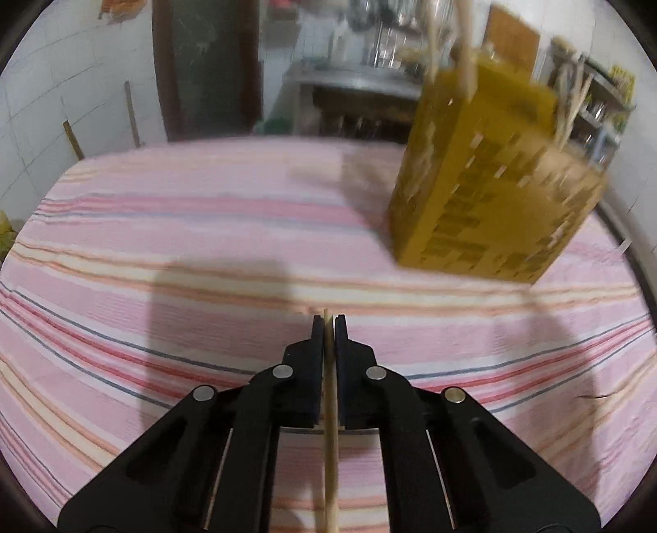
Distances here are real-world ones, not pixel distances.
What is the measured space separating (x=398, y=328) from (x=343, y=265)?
57mm

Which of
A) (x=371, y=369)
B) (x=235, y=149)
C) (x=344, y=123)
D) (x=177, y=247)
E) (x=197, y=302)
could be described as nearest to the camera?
(x=371, y=369)

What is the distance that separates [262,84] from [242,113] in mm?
217

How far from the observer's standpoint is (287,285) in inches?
6.38

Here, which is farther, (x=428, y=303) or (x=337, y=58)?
(x=337, y=58)

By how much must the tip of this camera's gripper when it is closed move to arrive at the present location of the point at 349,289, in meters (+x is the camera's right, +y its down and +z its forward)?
(0.014, -0.016, 0.034)

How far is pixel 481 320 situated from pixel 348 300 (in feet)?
0.33

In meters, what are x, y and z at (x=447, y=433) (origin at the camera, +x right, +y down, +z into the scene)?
(0.034, 0.049, 0.054)

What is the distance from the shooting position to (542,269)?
17.0 centimetres

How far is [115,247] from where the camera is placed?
161 millimetres

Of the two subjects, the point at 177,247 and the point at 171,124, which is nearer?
the point at 177,247

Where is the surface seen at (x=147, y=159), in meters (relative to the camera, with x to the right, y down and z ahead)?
(-0.234, -0.132, 0.247)

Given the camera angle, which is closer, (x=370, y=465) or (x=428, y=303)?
(x=370, y=465)

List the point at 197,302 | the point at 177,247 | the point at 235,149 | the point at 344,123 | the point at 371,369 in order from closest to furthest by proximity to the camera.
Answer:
the point at 371,369 → the point at 197,302 → the point at 177,247 → the point at 235,149 → the point at 344,123

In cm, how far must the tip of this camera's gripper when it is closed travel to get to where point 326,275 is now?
4.7

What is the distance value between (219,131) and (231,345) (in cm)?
156.0

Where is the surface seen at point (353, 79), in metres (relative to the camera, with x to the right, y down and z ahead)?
(0.084, -0.604, 0.682)

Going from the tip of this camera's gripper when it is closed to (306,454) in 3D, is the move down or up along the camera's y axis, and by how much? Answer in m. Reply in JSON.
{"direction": "down", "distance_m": 0.063}

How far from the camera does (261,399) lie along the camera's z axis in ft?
0.22

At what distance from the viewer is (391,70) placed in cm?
98.0

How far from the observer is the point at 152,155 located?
25.5 cm

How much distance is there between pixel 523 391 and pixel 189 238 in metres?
0.27

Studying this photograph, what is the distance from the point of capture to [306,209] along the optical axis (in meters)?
0.21

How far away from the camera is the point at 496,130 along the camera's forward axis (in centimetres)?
9.6

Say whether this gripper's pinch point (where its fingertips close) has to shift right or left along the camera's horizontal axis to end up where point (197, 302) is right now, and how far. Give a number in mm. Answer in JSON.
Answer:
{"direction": "left", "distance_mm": 83}

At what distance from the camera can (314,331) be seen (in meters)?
0.11

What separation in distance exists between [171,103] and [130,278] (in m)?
1.55
